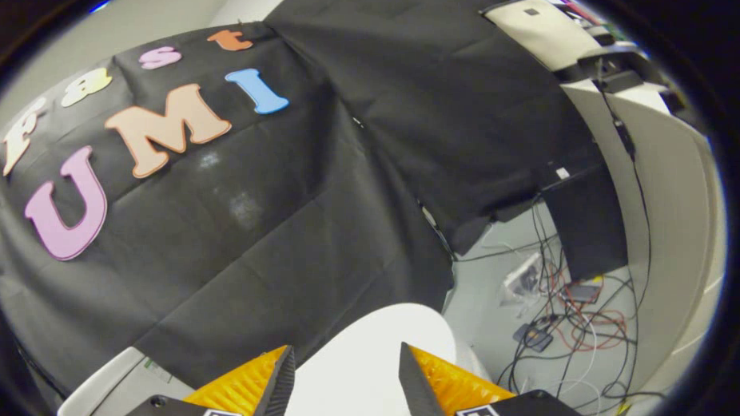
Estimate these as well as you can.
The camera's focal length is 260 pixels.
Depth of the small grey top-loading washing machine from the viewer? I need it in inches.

no small grey top-loading washing machine visible

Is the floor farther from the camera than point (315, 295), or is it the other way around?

floor

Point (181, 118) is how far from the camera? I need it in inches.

26.0

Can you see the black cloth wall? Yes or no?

yes

